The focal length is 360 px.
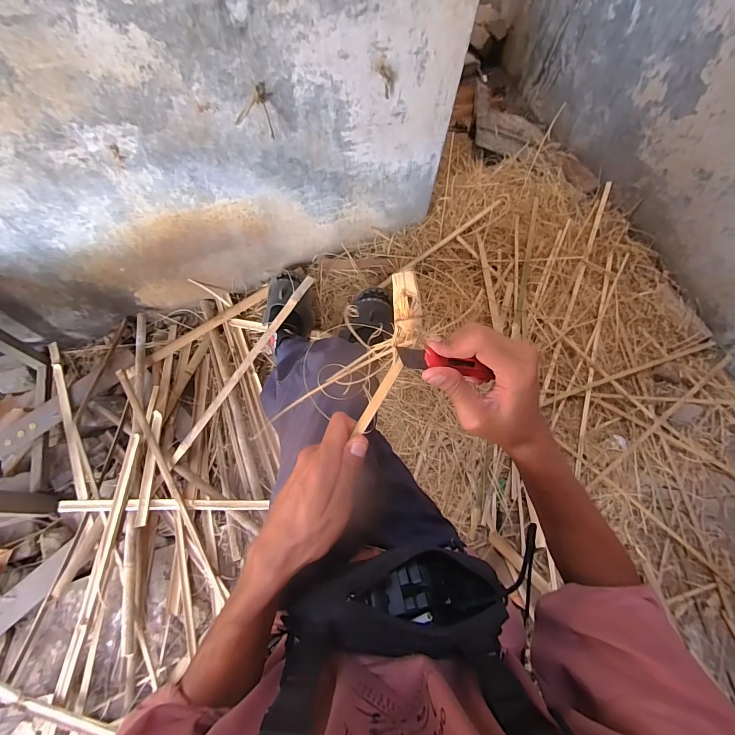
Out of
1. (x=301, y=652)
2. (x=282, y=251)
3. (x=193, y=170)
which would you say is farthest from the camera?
(x=282, y=251)

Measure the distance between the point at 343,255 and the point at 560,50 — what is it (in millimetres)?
1045

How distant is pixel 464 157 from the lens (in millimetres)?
1298

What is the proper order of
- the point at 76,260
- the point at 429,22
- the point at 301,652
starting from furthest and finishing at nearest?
the point at 76,260, the point at 429,22, the point at 301,652

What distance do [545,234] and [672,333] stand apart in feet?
1.555

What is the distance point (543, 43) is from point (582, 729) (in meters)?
1.807

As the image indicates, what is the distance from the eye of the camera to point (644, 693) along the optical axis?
0.261 m

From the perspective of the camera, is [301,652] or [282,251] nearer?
[301,652]

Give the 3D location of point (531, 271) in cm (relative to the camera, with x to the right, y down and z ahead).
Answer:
(50.7, -29.7, 111.0)

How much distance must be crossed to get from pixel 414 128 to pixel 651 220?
829 mm

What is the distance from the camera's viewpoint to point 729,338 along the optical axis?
1031 mm

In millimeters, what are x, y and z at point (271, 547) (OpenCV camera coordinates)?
(-83, 156, 312)

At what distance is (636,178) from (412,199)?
0.702 meters

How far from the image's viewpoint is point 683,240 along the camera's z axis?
105.2 centimetres

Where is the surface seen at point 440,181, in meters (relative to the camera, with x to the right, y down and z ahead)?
(0.246, -0.628, 1.212)

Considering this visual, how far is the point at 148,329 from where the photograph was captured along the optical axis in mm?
1071

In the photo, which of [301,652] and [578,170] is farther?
[578,170]

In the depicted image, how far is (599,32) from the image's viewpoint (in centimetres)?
109.5

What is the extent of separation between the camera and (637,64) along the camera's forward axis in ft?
3.382

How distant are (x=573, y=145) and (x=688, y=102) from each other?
0.396 meters

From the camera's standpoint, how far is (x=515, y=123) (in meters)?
1.338

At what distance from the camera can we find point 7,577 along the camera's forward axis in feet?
2.706

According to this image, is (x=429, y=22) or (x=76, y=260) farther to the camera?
(x=76, y=260)
